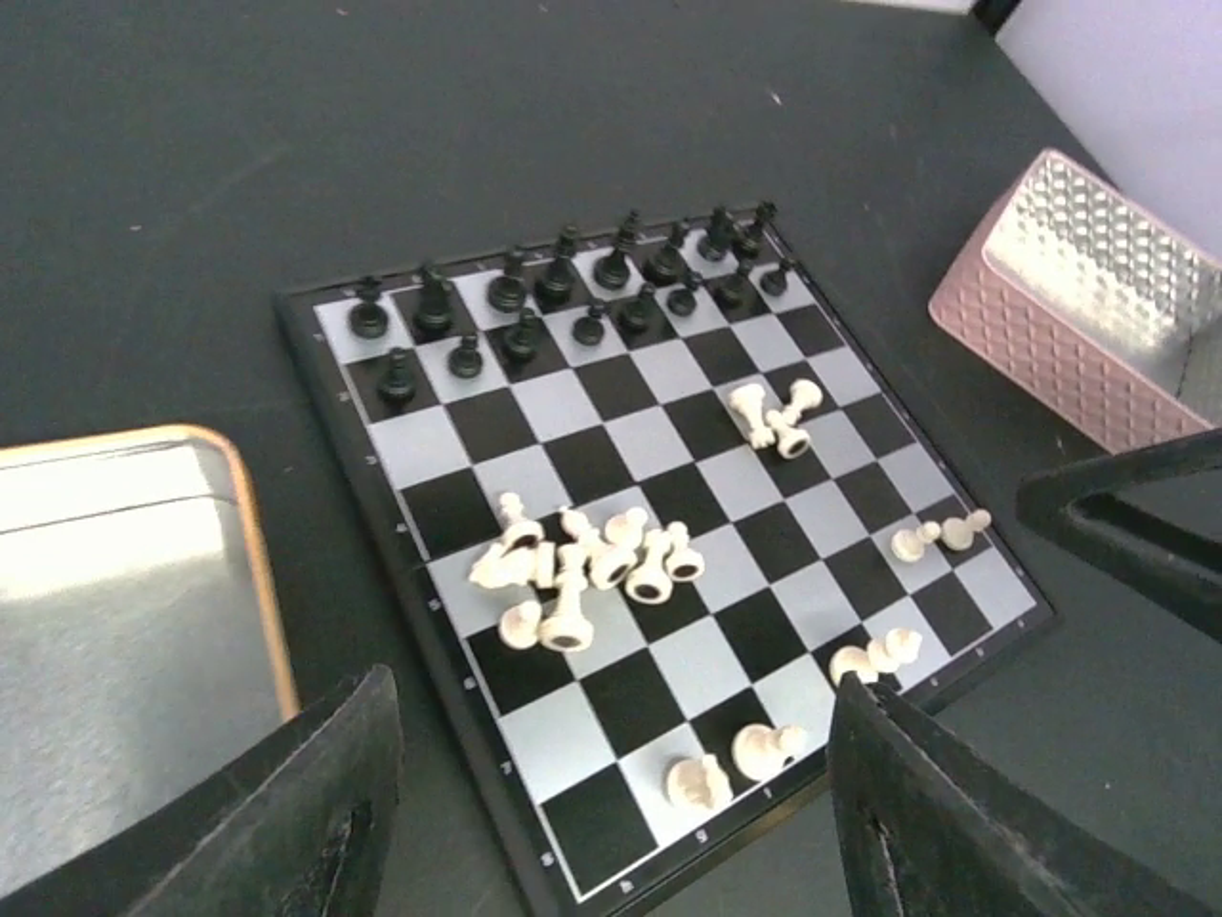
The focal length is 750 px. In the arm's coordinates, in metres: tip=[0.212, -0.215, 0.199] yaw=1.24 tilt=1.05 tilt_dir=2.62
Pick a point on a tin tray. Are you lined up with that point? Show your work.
Tin tray: at (142, 640)
Going straight down, the gripper lands at: (447, 853)
Offset right in the image ≈ -0.112 m
Offset up in the image ≈ 0.060 m
Image right, in the arm's axes = (cos(yaw), sin(yaw)) = (cos(1.24), sin(1.24)) = (0.325, 0.946)
Image up, in the arm's axes = (-sin(yaw), cos(yaw)) = (-0.946, 0.325)
Move = offset right × image right + offset up × image up = -0.112 × (0.325, 0.946) + 0.060 × (-0.946, 0.325) = (-0.093, -0.086) m
New position = tip + move = (0.212, -0.215) + (-0.093, -0.086) = (0.119, -0.301) m
Distance to move = √((-0.093)² + (-0.086)²) = 0.127 m
Lined up (within 0.02 m)? 0.127 ≥ 0.02, so no
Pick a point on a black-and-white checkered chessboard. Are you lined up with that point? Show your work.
Black-and-white checkered chessboard: at (617, 425)
Going straight down, the gripper lands at: (447, 853)
Offset right in the image ≈ 0.051 m
Offset up in the image ≈ 0.173 m
Image right, in the arm's axes = (cos(yaw), sin(yaw)) = (cos(1.24), sin(1.24)) = (0.325, 0.946)
Image up, in the arm's axes = (-sin(yaw), cos(yaw)) = (-0.946, 0.325)
Move = offset right × image right + offset up × image up = 0.051 × (0.325, 0.946) + 0.173 × (-0.946, 0.325) = (-0.147, 0.104) m
New position = tip + move = (0.212, -0.215) + (-0.147, 0.104) = (0.065, -0.111) m
Distance to move = √((-0.147)² + 0.104²) = 0.180 m
Lined up (within 0.02 m)? 0.180 ≥ 0.02, so no
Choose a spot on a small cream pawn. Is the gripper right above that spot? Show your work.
Small cream pawn: at (961, 533)
Going straight down, the gripper lands at: (447, 853)
Offset right in the image ≈ 0.219 m
Offset up in the image ≈ 0.141 m
Image right, in the arm's axes = (cos(yaw), sin(yaw)) = (cos(1.24), sin(1.24)) = (0.325, 0.946)
Image up, in the arm's axes = (-sin(yaw), cos(yaw)) = (-0.946, 0.325)
Move = offset right × image right + offset up × image up = 0.219 × (0.325, 0.946) + 0.141 × (-0.946, 0.325) = (-0.062, 0.253) m
New position = tip + move = (0.212, -0.215) + (-0.062, 0.253) = (0.150, 0.038) m
Distance to move = √((-0.062)² + 0.253²) = 0.260 m
Lined up (within 0.02 m)? 0.260 ≥ 0.02, so no
